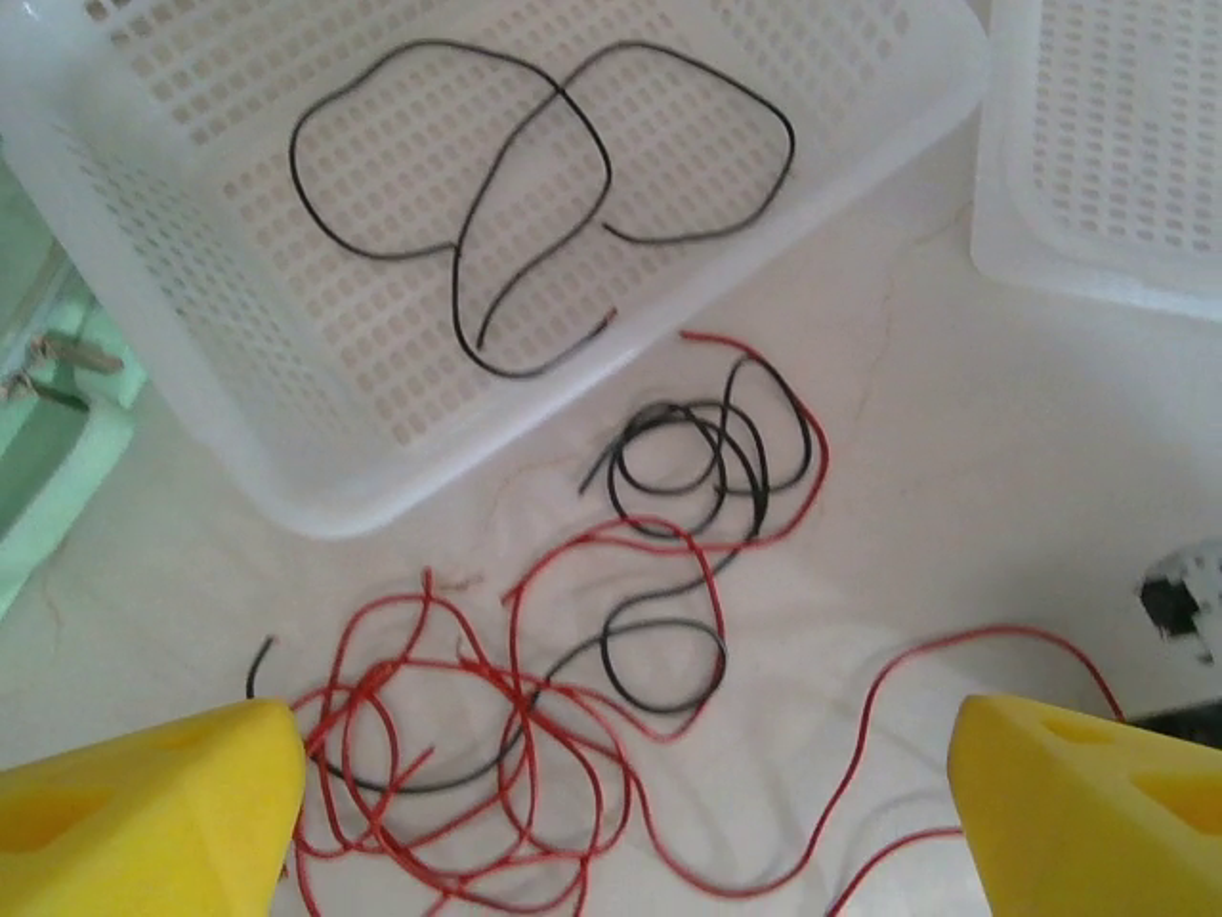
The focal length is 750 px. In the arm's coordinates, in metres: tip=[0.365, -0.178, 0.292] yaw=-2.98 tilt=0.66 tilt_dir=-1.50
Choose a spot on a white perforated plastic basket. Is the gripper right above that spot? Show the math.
White perforated plastic basket: pixel (308, 358)
Going straight down, the gripper lands at: (584, 651)
Error right in the image ≈ -0.133 m
Error up in the image ≈ 0.139 m
Image right, in the arm's axes = (cos(yaw), sin(yaw)) = (cos(-2.98), sin(-2.98)) = (-0.987, -0.161)
Image up, in the arm's axes = (-sin(yaw), cos(yaw)) = (0.161, -0.987)
Move = error right * image right + error up * image up = -0.133 * (-0.987, -0.161) + 0.139 * (0.161, -0.987) = (0.154, -0.116) m
New position = tip + move = (0.365, -0.178) + (0.154, -0.116) = (0.519, -0.294) m
Distance to move = sqrt(0.154^2 + (-0.116)^2) = 0.193 m
Lined up (within 0.02 m)? 0.193 >= 0.02, so no
